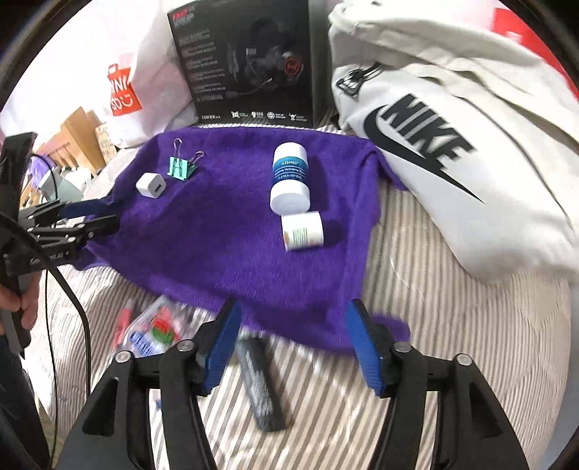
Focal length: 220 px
Query: Does the photo show a green binder clip? Reply YES or NO.
Result: YES.
Query: What depth would a depth sensor at the camera report for point x=340, y=381 in centimetres? Just the number.
Result: 14.0
Query: Give the pixel coordinates of the white plug adapter. Answer "N/A" if you can't see it.
Result: x=151, y=185
Query: Locate the purple towel with one point. Answer "N/A" if you can't see it.
Result: x=224, y=231
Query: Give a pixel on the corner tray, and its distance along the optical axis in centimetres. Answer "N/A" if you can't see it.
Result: N/A
Query: Which is more close to camera, the small white jar near x=302, y=230 or point x=390, y=365? Answer "N/A" if you can't see it.
Result: point x=390, y=365
